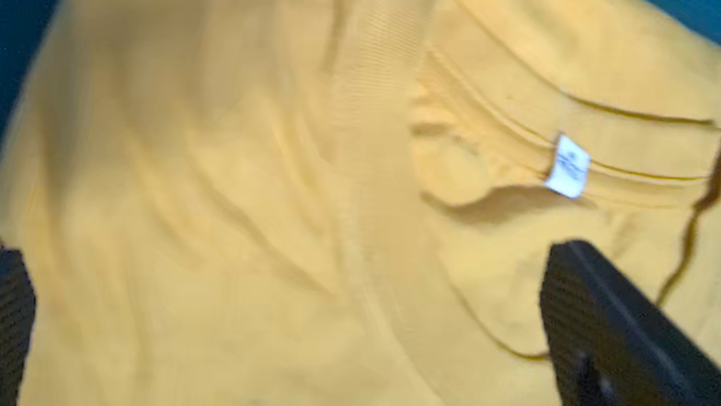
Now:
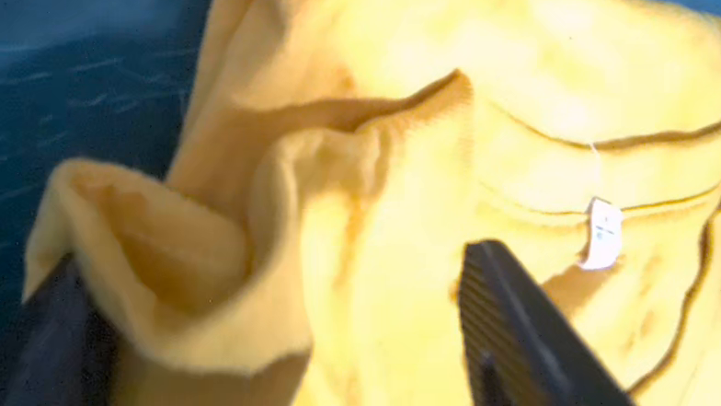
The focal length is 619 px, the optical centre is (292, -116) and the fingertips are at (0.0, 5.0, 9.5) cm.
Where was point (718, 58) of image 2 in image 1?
[696, 61]
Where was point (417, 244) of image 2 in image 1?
[382, 56]
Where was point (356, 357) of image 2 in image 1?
[334, 134]
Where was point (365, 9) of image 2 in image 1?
out of view
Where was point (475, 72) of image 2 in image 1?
out of view
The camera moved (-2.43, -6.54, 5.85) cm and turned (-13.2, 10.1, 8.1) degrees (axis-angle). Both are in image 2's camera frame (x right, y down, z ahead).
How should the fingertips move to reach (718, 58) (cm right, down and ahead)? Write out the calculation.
In image 1: (696, 61)
Lens distortion: small
Without the rotation = (696, 61) rotated by (13.2, -10.1, -8.1) degrees = (556, -139)
Parallax in y = -139 - 58 = -197 px
Pixels from centre = -139 - (-116) = -23 px
Depth = (focal length · move down - pixels from centre · move ahead) / parallax = (619 · (-6.54) - (-23) · 5.85) / (-197) = (-4048.26 - (-134.55)) / (-197) = -3913.71 / (-197) = 19.9 cm
Right of the camera ≈ 13.7 cm
Down from the camera ≈ 5.2 cm
From the fingertips = (right, down, depth) - fingertips = (13.7, 5.2, 19.9) - (0.0, 5.0, 9.5) = (13.7, 0.2, 10.4) cm
Between the fingers? no
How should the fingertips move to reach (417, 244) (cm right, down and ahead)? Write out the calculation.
In image 1: (382, 56)
Lens distortion: small
Without the rotation = (382, 56) rotated by (13.2, -10.1, -8.1) degrees = (283, -98)
Parallax in y = -98 - 244 = -342 px
Pixels from centre = -98 - (-116) = 18 px
Depth = (focal length · move down - pixels from centre · move ahead) / parallax = (619 · (-6.54) - 18 · 5.85) / (-342) = (-4048.26 - 105.3) / (-342) = -4153.56 / (-342) = 12.1 cm
Right of the camera ≈ 2.5 cm
Down from the camera ≈ 6.5 cm
From the fingertips = (right, down, depth) - fingertips = (2.5, 6.5, 12.1) - (0.0, 5.0, 9.5) = (2.5, 1.5, 2.6) cm
Between the fingers? no
